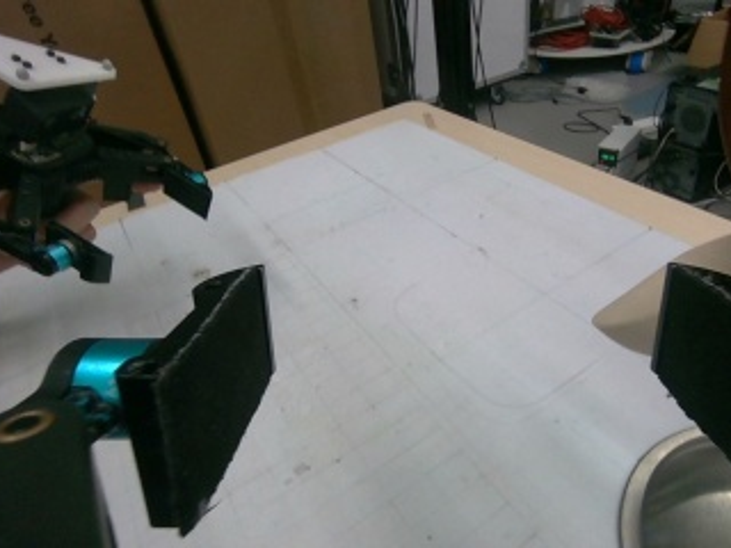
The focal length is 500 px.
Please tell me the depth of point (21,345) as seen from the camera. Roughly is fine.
about 17 in

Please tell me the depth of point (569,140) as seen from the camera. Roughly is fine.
about 81 in

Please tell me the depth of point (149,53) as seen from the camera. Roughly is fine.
about 69 in

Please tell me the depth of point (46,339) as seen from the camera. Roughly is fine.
about 17 in

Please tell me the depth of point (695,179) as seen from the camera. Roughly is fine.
about 58 in

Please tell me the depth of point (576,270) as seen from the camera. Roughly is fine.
about 15 in

